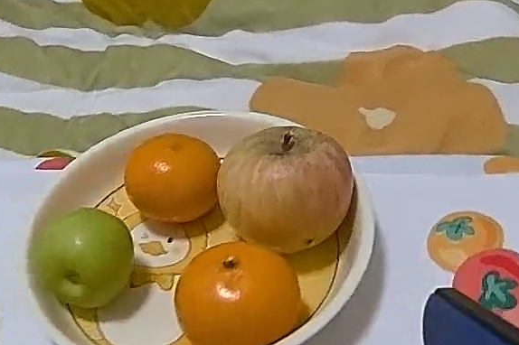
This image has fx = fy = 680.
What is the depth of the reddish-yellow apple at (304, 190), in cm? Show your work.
Physical span ≈ 7.3 cm
Opposite edges: (217, 190), (353, 190)
Span in the image = 353 − 217 = 136 px
Distance from the camera = focal length × physical span ÷ span in the image = 680 × 7.3 ÷ 136 = 36.5 cm
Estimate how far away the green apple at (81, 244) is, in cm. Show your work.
Physical span ≈ 5.5 cm
Opposite edges: (81, 208), (81, 309)
Span in the image = 309 − 208 = 101 px
Distance from the camera = focal length × physical span ÷ span in the image = 680 × 5.5 ÷ 101 = 37.0 cm
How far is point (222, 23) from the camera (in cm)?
92.1
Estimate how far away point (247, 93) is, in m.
0.805
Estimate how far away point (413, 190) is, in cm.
41.2
